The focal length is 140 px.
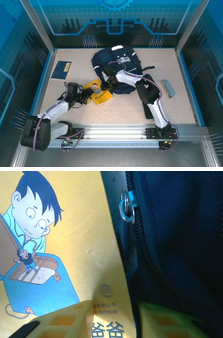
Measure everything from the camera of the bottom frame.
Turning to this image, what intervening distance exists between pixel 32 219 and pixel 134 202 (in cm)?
6.5

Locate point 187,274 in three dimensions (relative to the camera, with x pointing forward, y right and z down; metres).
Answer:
(0.063, 0.035, 0.009)

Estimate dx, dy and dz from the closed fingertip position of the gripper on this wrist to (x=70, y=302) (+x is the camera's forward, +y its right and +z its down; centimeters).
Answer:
(0.2, -3.0, -0.2)

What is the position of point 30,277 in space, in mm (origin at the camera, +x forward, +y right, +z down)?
(99, -59, 16)

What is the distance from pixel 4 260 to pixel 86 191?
80mm

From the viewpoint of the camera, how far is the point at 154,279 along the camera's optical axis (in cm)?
6.9

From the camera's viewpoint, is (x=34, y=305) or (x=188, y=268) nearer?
(x=188, y=268)

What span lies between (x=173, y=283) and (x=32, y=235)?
0.089 metres

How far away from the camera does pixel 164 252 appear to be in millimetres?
64

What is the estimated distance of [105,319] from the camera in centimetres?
8.9

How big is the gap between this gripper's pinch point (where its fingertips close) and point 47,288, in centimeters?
4.9

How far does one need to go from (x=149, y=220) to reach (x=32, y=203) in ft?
0.233

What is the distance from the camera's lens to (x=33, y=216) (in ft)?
0.280

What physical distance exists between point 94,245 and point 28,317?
0.082m

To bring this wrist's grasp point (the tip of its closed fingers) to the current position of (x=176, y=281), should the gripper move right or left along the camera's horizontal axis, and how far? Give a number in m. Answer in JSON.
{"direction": "right", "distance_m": 0.029}

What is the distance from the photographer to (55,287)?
9.5 centimetres

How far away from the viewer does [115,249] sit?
0.250ft

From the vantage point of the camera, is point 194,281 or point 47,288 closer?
point 194,281

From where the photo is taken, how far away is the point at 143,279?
7.4cm

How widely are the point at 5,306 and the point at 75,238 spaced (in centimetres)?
8.7

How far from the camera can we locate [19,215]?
8.7cm

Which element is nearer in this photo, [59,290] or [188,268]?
[188,268]

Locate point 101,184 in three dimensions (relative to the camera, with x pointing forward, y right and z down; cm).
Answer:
(7.3, -0.6, -3.8)

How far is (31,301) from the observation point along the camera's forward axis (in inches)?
4.04
